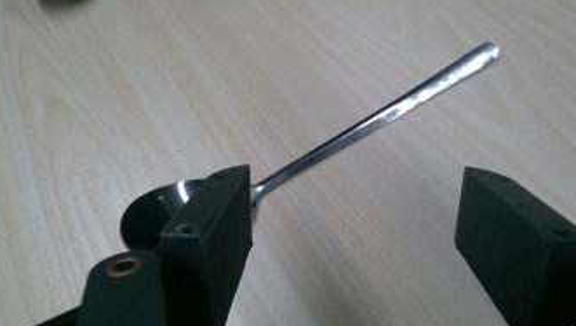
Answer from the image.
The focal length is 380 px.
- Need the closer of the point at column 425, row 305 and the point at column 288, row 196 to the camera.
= point at column 425, row 305
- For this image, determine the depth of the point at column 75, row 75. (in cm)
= 20.3
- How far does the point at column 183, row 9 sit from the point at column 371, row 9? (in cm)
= 10.4
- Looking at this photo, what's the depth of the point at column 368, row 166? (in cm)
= 16.0
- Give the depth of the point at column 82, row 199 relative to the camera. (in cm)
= 17.1
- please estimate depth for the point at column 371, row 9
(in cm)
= 19.9
